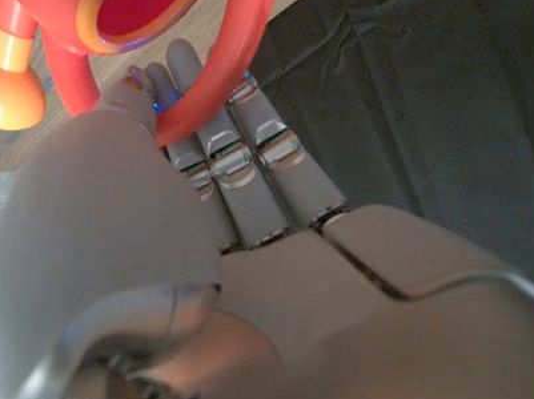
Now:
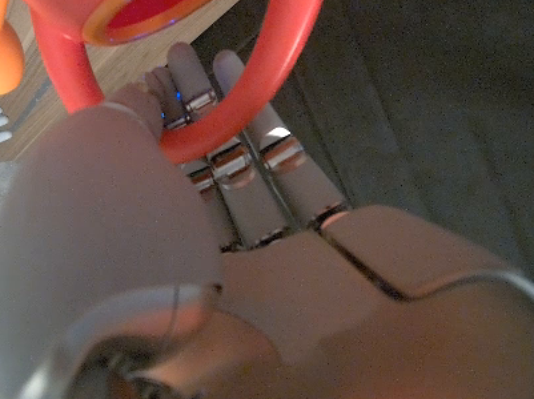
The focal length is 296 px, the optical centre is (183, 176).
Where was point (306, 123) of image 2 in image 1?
[390, 179]
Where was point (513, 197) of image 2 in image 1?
out of view
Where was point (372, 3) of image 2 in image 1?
out of view
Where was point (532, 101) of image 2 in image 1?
out of view
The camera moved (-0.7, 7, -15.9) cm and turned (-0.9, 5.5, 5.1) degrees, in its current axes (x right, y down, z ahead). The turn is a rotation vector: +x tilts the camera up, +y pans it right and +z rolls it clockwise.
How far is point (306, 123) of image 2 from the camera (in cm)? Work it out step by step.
Same point in image 1: (390, 179)
Lens distortion: small
Corrected for the turn = (390, 179) rotated by (0.9, -5.5, -5.1) degrees = (350, 158)
Parallax in x = 350 − 306 = 44 px
Pixels from centre = 350 − 183 = 167 px
Depth = (focal length × move right − pixels from centre × move ahead) / parallax = (296 × (-0.7) − 167 × (-15.9)) / 44 = (-207.2 − (-2655.3)) / 44 = 2448.1 / 44 = 55.6 cm
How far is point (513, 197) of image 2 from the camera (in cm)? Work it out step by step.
Same point in image 1: out of view, so can't triangulate
Depth ≈ 41.2 cm
